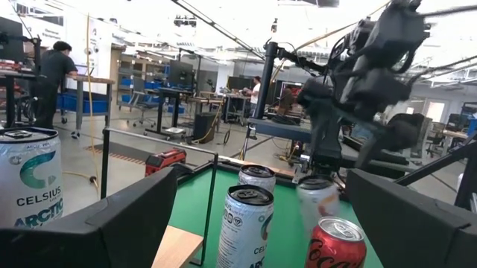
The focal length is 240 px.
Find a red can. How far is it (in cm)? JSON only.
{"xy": [337, 248], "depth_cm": 27.6}
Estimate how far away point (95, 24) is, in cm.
461.2
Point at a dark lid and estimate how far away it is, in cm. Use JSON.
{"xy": [250, 194], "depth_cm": 27.7}
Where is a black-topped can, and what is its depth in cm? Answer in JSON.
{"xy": [247, 215], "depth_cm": 25.4}
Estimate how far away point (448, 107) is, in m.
4.371
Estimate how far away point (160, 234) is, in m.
0.090
